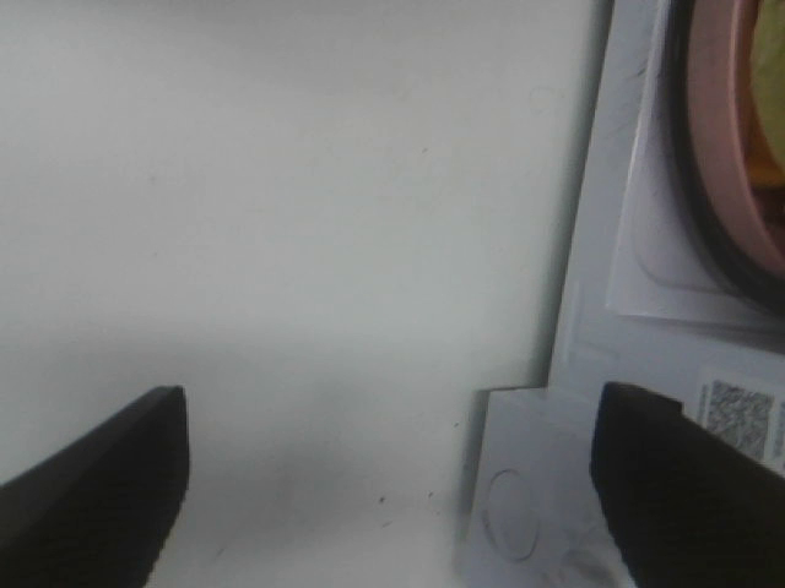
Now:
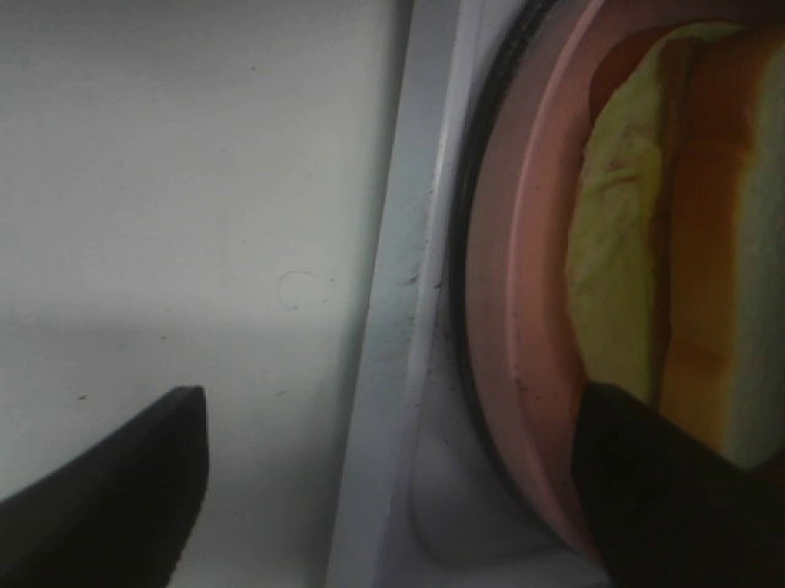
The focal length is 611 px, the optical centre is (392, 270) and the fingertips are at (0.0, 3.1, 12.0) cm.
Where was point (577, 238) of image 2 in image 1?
[760, 34]
